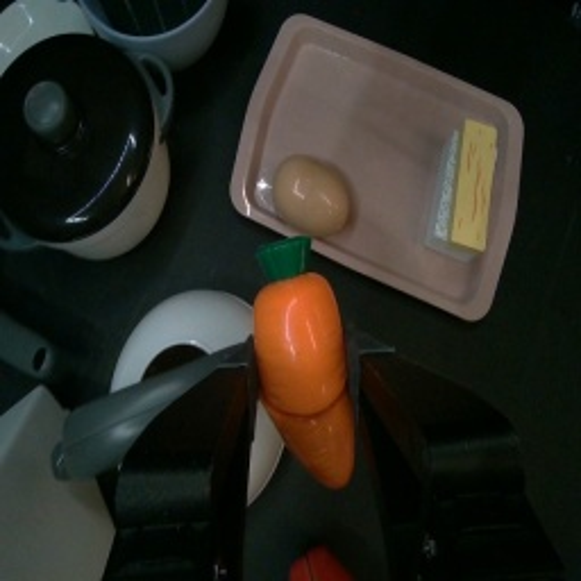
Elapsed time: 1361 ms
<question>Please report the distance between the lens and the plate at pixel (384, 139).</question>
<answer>Approximately 31.0 centimetres.</answer>
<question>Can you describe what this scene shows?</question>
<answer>A gripper holds a toy carrot over a dark surface. Nearby are a pinkish tray with a brown egg and a yellow-and-white block on it, and a white pot with a black lid. A white round dish with a dark center and part of a red object are also in view.</answer>
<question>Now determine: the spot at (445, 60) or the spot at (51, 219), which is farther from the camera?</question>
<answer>That would be the spot at (445, 60).</answer>
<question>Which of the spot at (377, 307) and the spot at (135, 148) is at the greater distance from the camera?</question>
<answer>I think the spot at (377, 307).</answer>
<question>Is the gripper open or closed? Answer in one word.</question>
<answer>Closed</answer>
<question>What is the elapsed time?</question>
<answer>The elapsed time is 1361 ms.</answer>
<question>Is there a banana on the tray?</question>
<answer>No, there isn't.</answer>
